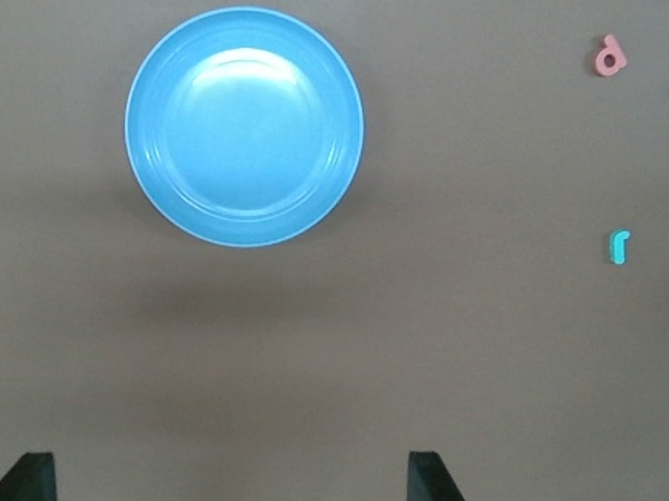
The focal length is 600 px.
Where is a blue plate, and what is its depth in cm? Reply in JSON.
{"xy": [244, 108], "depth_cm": 50.6}
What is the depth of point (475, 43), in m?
0.51
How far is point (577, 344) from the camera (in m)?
0.59
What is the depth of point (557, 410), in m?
0.61
